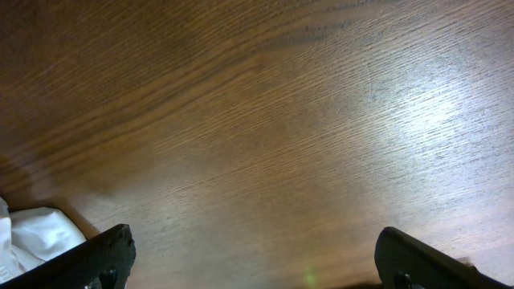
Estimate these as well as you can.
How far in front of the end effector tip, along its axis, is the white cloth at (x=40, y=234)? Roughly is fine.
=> That'd be 0.14 metres.
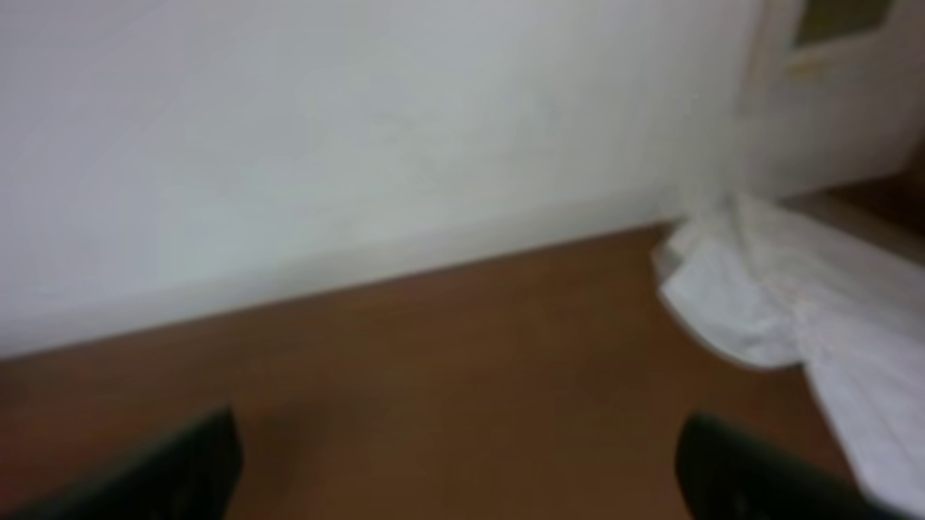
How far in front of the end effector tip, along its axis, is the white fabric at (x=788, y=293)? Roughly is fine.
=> That'd be 0.29 metres.
